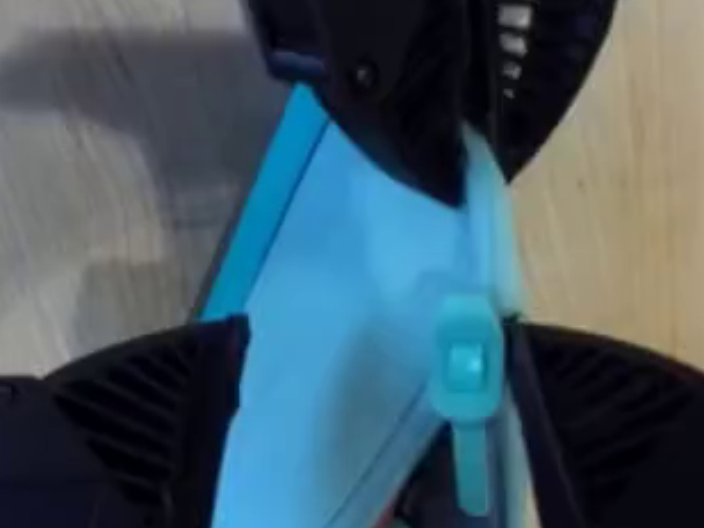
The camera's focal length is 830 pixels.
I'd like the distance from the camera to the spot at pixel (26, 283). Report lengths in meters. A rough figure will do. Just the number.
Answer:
0.27
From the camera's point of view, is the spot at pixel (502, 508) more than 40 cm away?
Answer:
No.
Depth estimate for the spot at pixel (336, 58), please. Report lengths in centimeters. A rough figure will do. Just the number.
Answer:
16
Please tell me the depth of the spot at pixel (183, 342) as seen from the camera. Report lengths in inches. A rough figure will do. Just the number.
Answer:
7
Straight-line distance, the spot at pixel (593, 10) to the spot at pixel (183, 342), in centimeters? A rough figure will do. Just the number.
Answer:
12
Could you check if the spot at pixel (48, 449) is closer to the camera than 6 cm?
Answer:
No.
